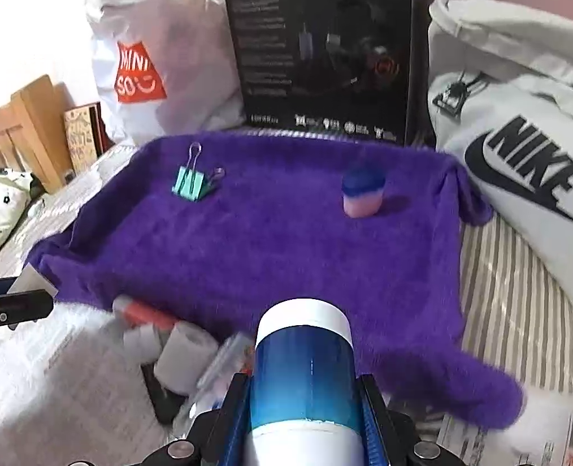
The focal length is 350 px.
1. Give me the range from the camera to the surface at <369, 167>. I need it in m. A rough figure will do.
0.31 m
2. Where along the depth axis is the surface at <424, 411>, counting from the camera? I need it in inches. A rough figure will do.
6 in
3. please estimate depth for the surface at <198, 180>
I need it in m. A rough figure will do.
0.33 m
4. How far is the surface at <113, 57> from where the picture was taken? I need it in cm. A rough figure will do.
38 cm
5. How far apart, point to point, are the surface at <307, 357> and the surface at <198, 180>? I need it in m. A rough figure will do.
0.27 m
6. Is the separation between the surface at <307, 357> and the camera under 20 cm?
yep
